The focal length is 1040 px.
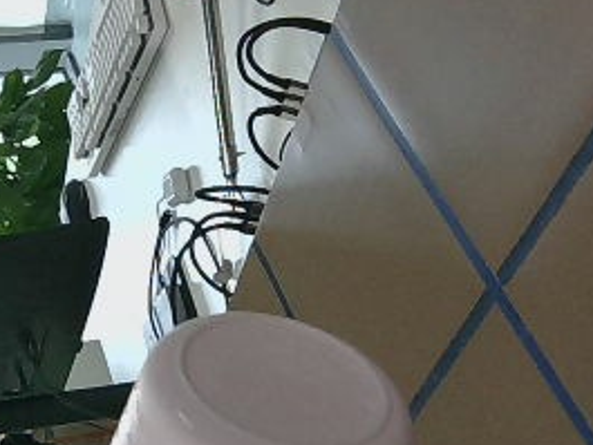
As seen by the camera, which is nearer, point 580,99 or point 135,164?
point 580,99

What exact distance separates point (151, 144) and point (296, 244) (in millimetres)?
573

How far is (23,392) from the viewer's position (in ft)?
4.352

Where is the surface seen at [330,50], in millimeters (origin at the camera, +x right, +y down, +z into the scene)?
(24, -126, 767)

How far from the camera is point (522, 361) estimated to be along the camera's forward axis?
626 mm

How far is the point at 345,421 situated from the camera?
205 mm

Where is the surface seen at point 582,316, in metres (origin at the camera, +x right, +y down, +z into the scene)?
(0.149, 0.049, 0.576)

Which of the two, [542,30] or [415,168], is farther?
[415,168]

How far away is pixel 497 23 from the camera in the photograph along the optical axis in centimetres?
60.1

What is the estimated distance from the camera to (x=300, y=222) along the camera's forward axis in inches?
33.28

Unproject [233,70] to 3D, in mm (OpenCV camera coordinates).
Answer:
(-65, -159, 1087)

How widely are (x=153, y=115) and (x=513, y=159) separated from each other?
819 millimetres

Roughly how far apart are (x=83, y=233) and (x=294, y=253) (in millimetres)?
344

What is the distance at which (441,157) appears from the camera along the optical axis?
667 millimetres

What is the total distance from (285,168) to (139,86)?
58.1 centimetres

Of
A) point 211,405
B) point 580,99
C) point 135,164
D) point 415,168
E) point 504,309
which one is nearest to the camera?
point 211,405

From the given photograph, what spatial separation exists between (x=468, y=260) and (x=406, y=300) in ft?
0.270

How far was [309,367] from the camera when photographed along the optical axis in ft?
0.704

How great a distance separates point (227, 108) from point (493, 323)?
51.0 centimetres

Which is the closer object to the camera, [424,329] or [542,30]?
[542,30]

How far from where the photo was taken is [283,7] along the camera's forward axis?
0.986 meters

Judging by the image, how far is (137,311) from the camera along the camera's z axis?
1.537 meters

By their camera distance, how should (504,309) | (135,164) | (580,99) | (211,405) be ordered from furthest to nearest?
(135,164), (504,309), (580,99), (211,405)
